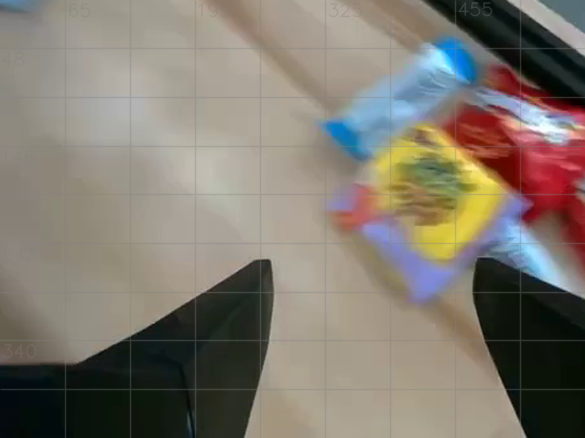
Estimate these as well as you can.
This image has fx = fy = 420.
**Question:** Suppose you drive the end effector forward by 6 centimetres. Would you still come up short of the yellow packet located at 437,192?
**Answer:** yes

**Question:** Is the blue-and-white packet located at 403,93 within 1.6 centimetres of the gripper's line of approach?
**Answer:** no

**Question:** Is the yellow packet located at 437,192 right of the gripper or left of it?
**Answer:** Confirmed: right.

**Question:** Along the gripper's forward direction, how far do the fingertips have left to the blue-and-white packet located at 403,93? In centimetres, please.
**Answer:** 14.9 centimetres along the approach axis.

